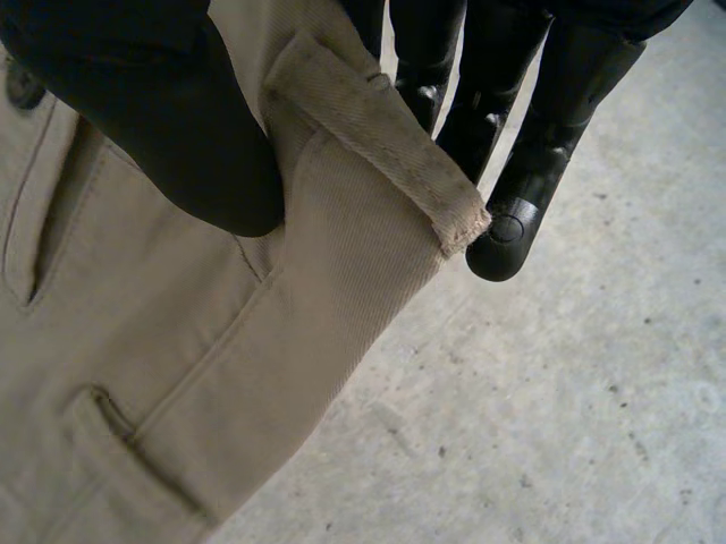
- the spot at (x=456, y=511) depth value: 49.9 cm
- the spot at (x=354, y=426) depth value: 51.2 cm
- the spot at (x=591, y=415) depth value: 57.4 cm
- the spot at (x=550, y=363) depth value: 58.9 cm
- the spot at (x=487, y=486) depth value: 51.5 cm
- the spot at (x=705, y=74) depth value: 88.0 cm
